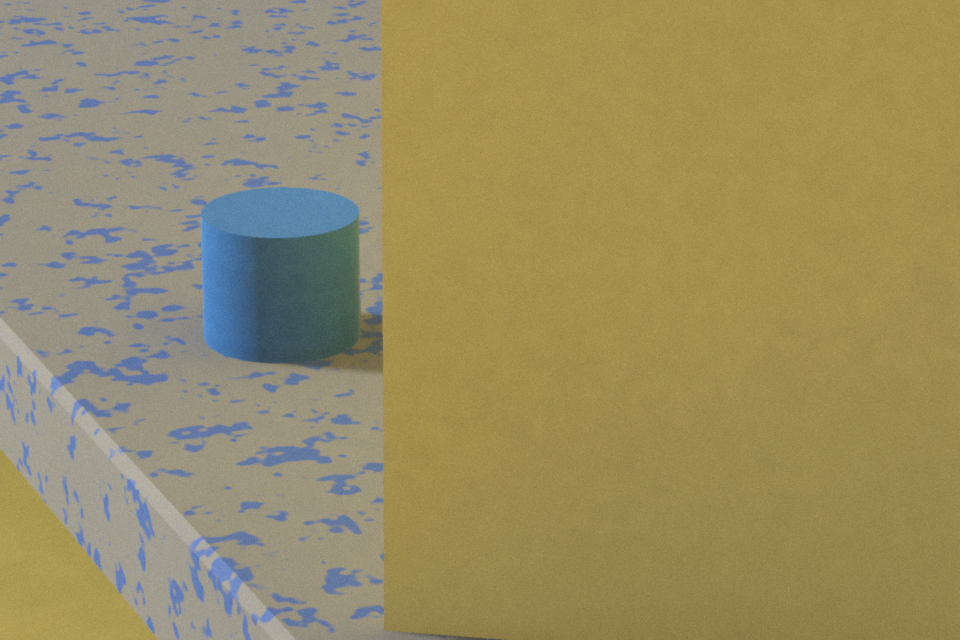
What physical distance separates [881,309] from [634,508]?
51mm

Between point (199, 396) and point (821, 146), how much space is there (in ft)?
0.574

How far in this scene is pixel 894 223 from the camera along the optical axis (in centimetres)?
47.7

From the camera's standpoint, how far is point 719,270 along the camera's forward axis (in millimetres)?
484

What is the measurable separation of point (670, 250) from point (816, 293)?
0.023 meters

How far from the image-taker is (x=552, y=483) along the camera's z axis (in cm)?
50.1

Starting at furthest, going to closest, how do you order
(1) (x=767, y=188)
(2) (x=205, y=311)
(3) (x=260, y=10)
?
(3) (x=260, y=10) > (2) (x=205, y=311) > (1) (x=767, y=188)

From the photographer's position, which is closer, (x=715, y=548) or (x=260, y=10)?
(x=715, y=548)

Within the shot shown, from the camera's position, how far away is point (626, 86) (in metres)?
0.476

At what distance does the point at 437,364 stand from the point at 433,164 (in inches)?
1.29

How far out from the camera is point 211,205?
63.4 cm

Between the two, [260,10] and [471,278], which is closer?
[471,278]

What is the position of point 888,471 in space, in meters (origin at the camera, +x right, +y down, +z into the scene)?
(0.063, 0.023, 0.491)

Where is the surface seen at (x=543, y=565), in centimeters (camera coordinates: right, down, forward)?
(1.0, 3.9, 50.6)

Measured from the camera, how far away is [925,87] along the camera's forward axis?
0.469 m

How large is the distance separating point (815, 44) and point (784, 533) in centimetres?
8.0

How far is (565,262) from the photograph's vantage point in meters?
0.487

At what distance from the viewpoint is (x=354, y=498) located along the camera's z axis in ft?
1.849

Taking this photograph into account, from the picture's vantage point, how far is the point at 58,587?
8.511 feet

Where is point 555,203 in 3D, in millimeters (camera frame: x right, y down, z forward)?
(12, -18, 484)

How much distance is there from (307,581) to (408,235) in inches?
2.87

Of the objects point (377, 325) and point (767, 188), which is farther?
point (377, 325)

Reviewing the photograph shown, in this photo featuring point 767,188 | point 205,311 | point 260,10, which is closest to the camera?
point 767,188
